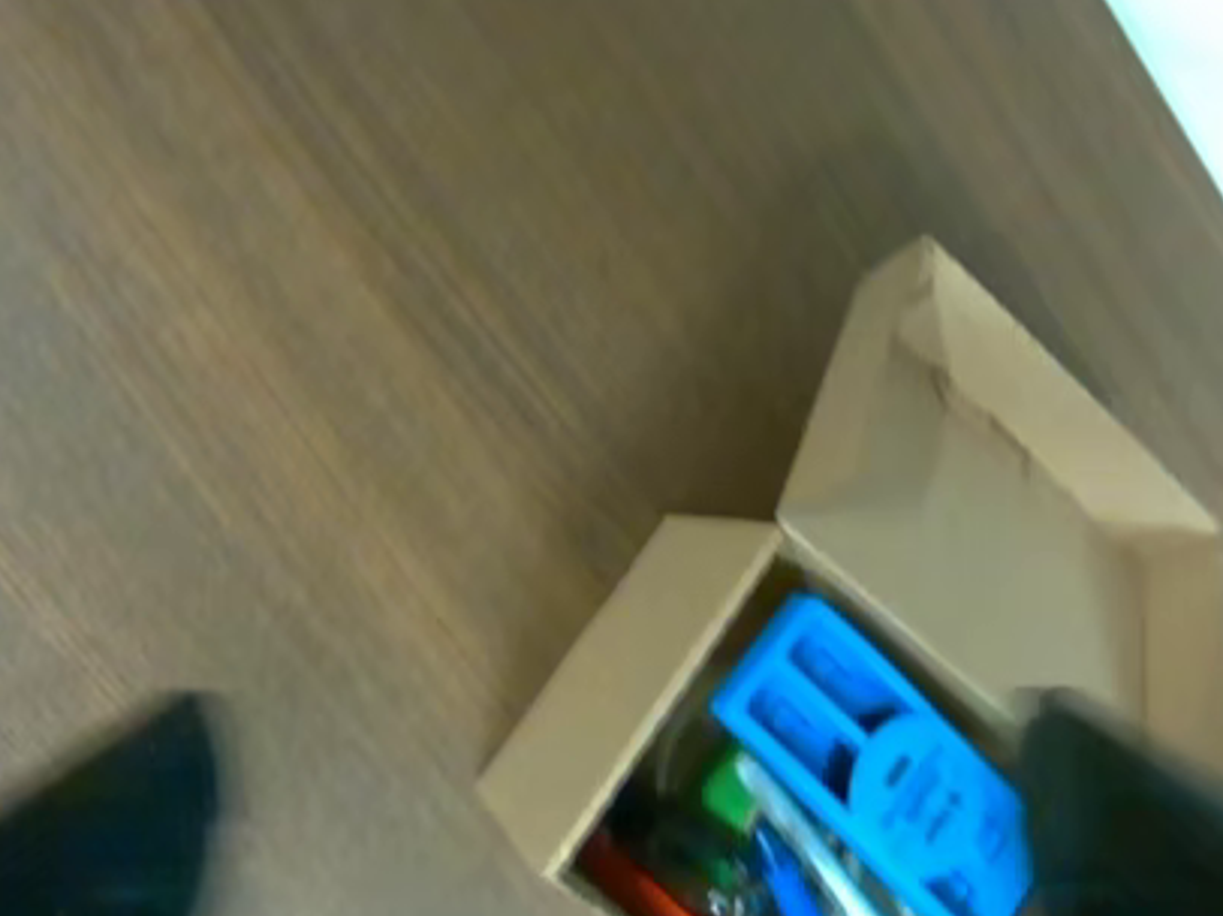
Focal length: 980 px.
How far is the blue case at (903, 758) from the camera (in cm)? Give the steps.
Actual size: about 5.4 cm
Edge pixels: (832, 831), (942, 720)
Apparent size = sqrt((942 - 832)^2 + (831 - 720)^2) = 156 px
Depth = focal length * actual size / apparent size = 980 * 5.4 / 156 = 33.9 cm
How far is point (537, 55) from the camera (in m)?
0.43
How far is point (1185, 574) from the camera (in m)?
0.43
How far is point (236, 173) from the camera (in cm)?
38.0
